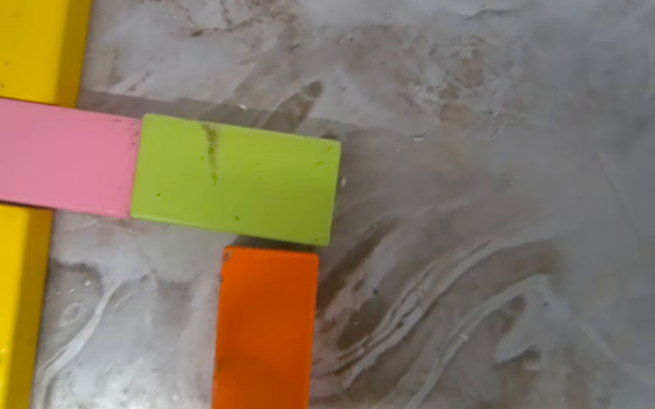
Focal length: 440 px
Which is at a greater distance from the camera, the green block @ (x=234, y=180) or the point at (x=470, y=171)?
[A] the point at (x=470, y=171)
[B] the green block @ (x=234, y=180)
[A]
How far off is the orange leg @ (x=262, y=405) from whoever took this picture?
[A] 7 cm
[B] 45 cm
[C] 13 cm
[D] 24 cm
[C]
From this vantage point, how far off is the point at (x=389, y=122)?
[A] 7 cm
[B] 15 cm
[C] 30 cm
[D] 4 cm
[B]
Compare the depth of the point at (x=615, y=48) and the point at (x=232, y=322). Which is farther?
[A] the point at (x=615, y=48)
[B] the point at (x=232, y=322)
[A]
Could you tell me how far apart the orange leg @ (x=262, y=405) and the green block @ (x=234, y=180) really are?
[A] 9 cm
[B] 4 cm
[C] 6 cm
[C]
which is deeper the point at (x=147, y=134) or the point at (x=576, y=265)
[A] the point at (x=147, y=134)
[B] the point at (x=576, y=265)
[B]
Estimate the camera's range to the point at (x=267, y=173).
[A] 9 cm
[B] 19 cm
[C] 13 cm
[C]
